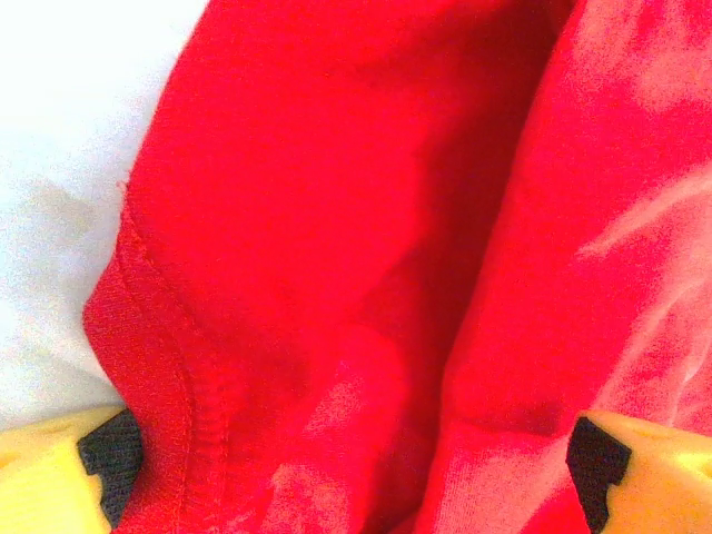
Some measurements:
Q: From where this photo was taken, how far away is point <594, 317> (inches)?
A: 4.0 inches.
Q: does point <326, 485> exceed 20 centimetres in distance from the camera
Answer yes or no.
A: No.
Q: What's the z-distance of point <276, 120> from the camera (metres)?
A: 0.086 metres.
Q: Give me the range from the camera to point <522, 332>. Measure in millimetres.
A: 99 millimetres.
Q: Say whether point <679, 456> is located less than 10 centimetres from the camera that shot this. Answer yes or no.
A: Yes.
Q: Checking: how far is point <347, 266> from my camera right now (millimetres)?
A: 94 millimetres.
